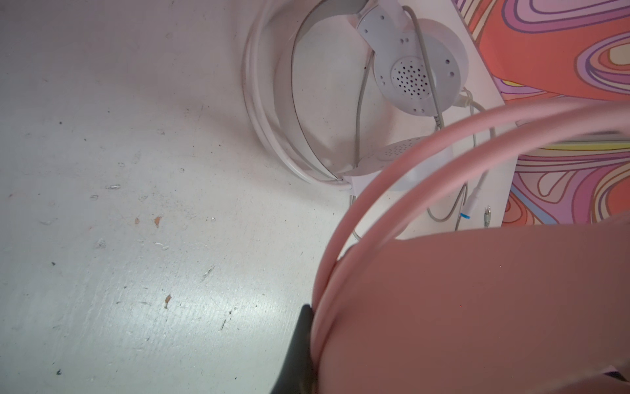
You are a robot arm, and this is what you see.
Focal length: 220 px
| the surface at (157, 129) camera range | 164 mm |
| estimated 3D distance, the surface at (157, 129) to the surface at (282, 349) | 246 mm |
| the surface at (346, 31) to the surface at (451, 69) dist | 119 mm |
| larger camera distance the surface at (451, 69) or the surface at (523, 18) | the surface at (523, 18) |
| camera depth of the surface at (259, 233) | 221 mm |
